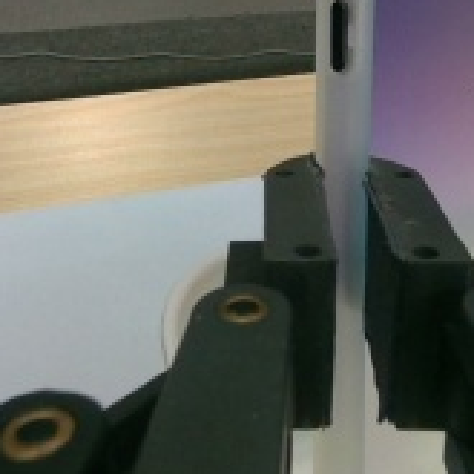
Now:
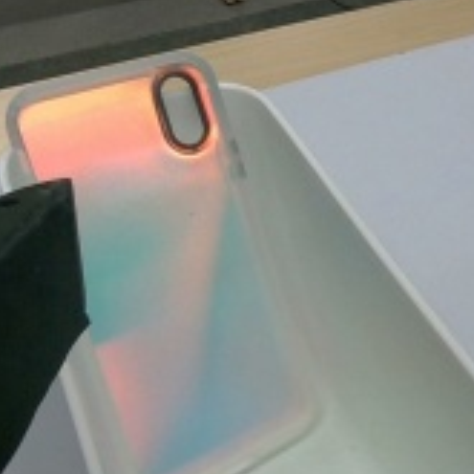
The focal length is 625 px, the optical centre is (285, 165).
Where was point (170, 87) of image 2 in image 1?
moved
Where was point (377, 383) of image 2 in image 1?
out of view
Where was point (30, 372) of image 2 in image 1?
on the gripper
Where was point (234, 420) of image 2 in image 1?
out of view
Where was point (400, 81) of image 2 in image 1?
out of view
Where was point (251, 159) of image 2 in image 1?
out of view
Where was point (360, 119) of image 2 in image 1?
out of view
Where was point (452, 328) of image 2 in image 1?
out of view
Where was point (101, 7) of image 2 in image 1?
out of view
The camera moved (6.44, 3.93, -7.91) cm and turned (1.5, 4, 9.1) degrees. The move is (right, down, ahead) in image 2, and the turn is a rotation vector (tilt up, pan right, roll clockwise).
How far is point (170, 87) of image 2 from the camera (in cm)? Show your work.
Same point in image 1: it moved, so can't triangulate
Depth: about 23.2 cm
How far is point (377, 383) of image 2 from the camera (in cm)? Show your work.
Same point in image 1: out of view, so can't triangulate
Depth: about 20.7 cm
